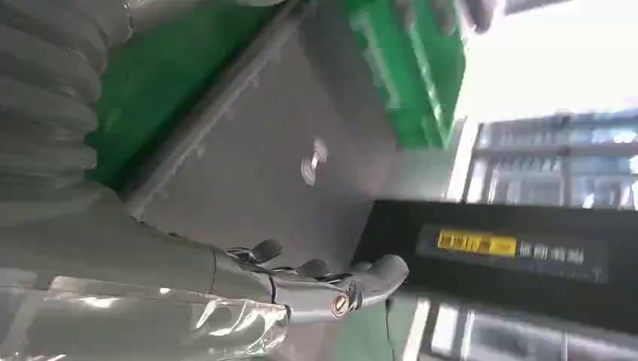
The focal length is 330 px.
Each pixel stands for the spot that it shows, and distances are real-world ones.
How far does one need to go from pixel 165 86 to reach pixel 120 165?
5.9cm

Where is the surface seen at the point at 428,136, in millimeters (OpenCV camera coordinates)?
(169, -72, 504)

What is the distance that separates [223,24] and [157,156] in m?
0.11

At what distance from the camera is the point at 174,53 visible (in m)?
0.22

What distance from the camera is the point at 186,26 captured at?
8.64 inches

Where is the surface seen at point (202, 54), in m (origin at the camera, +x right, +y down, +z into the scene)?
(-0.085, -0.093, 0.233)

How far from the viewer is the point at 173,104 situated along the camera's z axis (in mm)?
223

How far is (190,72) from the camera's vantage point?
0.23 m

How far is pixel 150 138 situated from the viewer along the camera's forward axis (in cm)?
21.4

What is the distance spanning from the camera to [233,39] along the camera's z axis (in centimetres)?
25.3

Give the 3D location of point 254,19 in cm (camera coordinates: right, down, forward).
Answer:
(-5.3, -13.4, 26.6)

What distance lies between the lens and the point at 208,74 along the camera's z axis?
0.24 m

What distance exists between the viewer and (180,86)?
225 millimetres

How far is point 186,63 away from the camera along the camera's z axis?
0.23m
